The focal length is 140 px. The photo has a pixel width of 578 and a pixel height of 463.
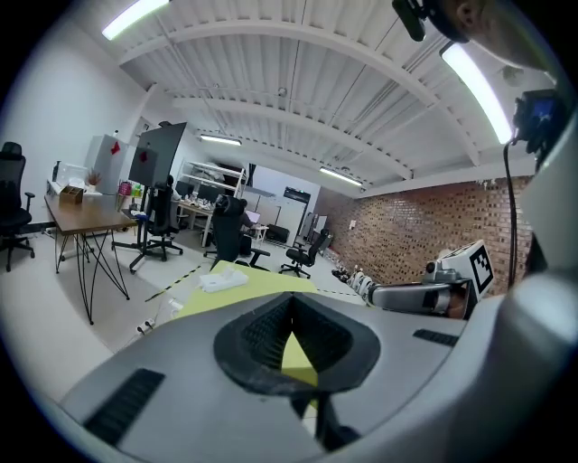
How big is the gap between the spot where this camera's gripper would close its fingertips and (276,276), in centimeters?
75.1

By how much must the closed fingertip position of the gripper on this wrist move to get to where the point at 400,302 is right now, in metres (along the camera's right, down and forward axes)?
(0.111, 0.031, 0.003)

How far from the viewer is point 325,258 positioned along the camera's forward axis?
4.886 meters

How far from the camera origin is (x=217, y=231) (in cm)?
101.4

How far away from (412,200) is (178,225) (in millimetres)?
4116

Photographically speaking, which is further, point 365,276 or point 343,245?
point 343,245

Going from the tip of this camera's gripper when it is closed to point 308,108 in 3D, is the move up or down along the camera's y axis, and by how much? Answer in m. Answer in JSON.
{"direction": "up", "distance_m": 1.936}

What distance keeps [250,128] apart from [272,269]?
3267 mm

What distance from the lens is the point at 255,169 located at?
5384 mm

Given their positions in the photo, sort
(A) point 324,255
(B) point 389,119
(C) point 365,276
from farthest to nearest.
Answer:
(A) point 324,255, (C) point 365,276, (B) point 389,119

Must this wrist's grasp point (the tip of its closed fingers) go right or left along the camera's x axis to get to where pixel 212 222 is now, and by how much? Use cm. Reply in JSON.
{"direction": "left", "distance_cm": 62.0}

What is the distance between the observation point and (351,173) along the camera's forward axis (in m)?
3.627

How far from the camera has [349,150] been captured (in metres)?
2.589

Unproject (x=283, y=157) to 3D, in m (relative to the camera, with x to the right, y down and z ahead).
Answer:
(-0.218, -1.974, 3.745)

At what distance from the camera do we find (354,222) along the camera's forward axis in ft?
13.464

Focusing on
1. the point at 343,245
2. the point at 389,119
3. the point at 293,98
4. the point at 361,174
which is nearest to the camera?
the point at 389,119

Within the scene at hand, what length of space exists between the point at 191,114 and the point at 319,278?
4.968 m

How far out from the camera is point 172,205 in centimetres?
151.3

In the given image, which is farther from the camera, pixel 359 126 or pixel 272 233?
pixel 272 233

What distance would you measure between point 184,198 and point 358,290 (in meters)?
4.511

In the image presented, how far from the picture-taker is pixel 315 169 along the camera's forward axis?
12.563ft

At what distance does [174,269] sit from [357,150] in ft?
11.480

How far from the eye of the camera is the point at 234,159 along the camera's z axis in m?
4.284

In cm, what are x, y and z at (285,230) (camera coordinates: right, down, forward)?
(-16.4, 16.6, 469.2)

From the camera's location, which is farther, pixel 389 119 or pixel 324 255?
pixel 324 255

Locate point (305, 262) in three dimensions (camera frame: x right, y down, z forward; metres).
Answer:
(0.287, 0.710, 2.524)

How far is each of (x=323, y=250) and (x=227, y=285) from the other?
5.036 m
